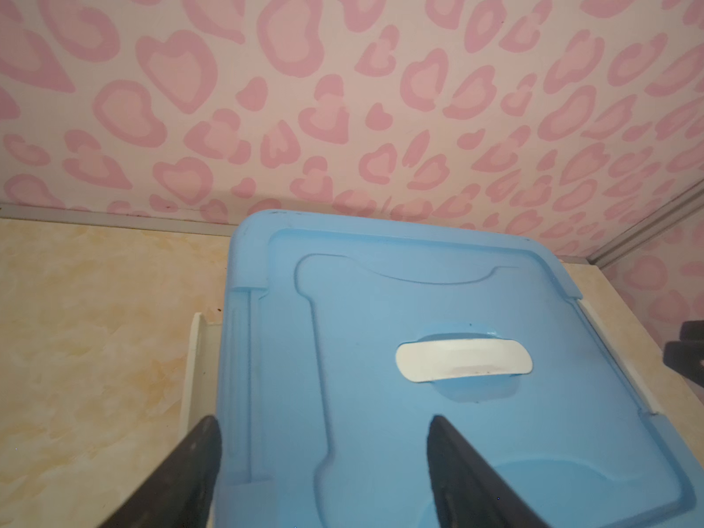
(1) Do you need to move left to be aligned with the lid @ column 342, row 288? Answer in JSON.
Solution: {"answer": false}
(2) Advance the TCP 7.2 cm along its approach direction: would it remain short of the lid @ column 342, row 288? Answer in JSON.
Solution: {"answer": true}
